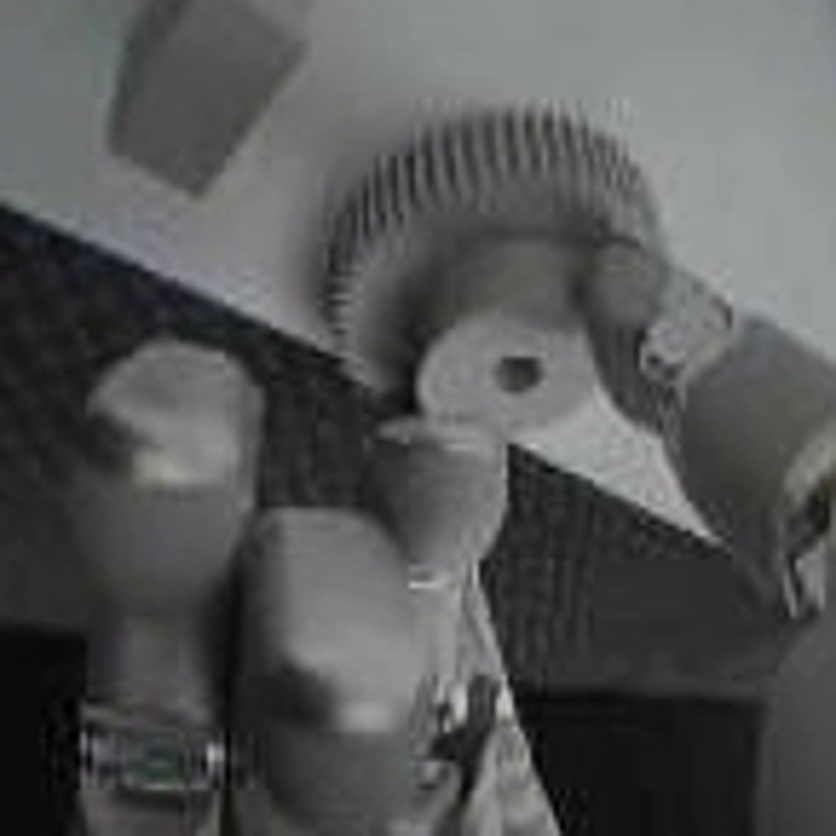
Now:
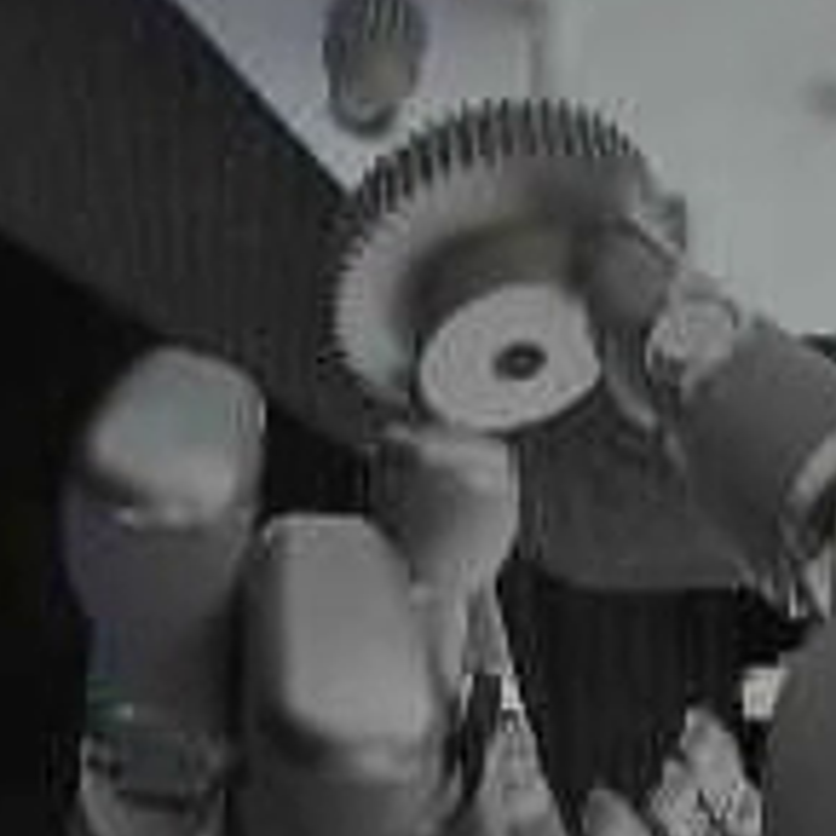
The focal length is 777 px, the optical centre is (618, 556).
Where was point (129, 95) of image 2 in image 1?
[578, 565]
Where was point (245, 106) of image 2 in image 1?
[665, 538]
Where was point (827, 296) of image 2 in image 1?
out of view
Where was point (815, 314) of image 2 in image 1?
out of view
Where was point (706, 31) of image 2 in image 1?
out of view
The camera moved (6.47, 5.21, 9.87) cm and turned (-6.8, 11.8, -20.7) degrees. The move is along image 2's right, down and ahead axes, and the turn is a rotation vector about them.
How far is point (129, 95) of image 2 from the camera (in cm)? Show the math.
Match in image 1: (578, 565)
Lens distortion: too large to triangulate
Estimated depth ≈ 16.5 cm
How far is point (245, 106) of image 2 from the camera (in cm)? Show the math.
Match in image 1: (665, 538)
Lens distortion: too large to triangulate
Estimated depth ≈ 17.5 cm
